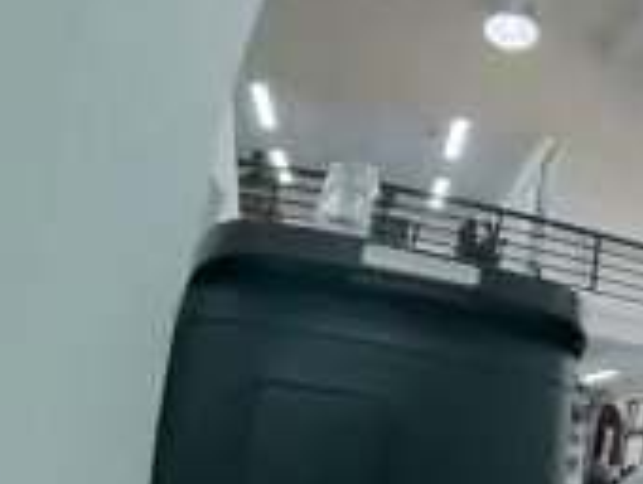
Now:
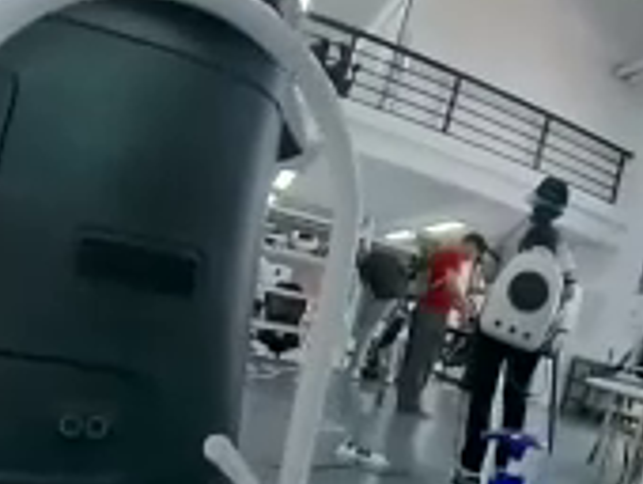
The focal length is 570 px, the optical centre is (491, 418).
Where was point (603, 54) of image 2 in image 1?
out of view
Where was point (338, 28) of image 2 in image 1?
[480, 208]
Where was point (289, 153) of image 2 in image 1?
[571, 416]
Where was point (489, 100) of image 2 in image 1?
[628, 253]
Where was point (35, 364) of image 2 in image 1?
out of view
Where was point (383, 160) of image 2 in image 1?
hidden
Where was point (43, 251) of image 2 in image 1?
out of view
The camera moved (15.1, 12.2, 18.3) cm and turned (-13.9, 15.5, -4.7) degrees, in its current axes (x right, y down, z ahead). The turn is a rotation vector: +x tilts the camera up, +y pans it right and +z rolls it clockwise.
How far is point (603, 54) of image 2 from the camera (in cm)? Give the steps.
In image 1: out of view, so can't triangulate
Estimated depth ≈ 577.4 cm
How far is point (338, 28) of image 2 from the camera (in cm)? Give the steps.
In image 1: (480, 208)
Lens distortion: too large to triangulate
Estimated depth ≈ 482.1 cm
